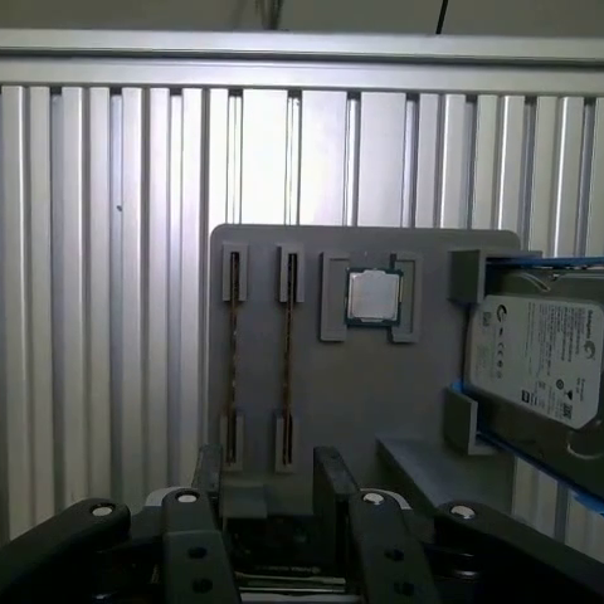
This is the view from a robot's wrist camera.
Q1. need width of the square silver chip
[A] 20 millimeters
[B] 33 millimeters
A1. [B] 33 millimeters

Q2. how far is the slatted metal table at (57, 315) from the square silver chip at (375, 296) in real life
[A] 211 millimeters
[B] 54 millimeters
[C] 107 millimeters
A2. [A] 211 millimeters

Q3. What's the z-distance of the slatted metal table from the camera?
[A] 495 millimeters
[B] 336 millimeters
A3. [B] 336 millimeters

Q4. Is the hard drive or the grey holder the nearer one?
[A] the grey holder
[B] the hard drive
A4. [B] the hard drive

